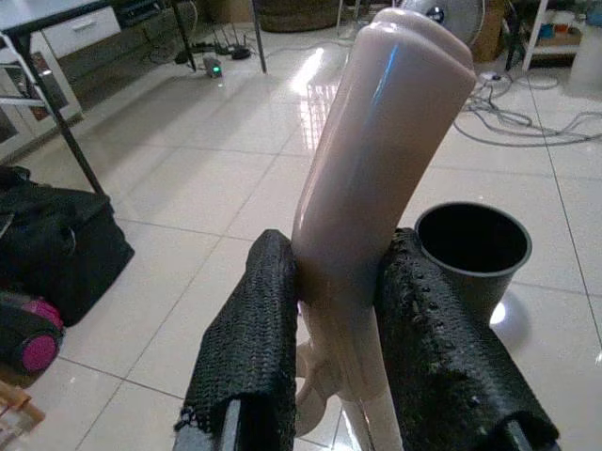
Is it the spot at (90, 418) or the spot at (354, 165) that's closer to the camera? Reply in plain English.
The spot at (90, 418) and the spot at (354, 165) differ in depth, and the closer of them is the spot at (354, 165).
How far off is the spot at (349, 336) from the spot at (381, 179)? Roughly is fine. Reply in plain English.
The spot at (381, 179) and the spot at (349, 336) are 4 cm apart.
What's the camera-distance offset of the spot at (28, 424) beyond the spot at (382, 229)? Roughly is fine. Reply in plain English.
The range offset of the spot at (28, 424) beyond the spot at (382, 229) is 80 cm.
How far is the spot at (431, 292) from where the picture was taken? Roughly is fine. Reply in plain English.
The depth at the spot at (431, 292) is 7 cm.
Checking: how far is the spot at (349, 336) from my camera right now? Roughly is fine. Reply in plain English.
The camera is separated from the spot at (349, 336) by 10 cm.
Looking at this photo, what's the depth of the spot at (381, 179)? Roughly is fine. Reply in plain English.
The picture puts the spot at (381, 179) at a depth of 8 cm.
How far do you reckon the spot at (90, 418) is from the spot at (28, 424)? Roughly is fine. Reply in plain English.
The spot at (28, 424) lies at a distance from the spot at (90, 418) of about 14 cm.
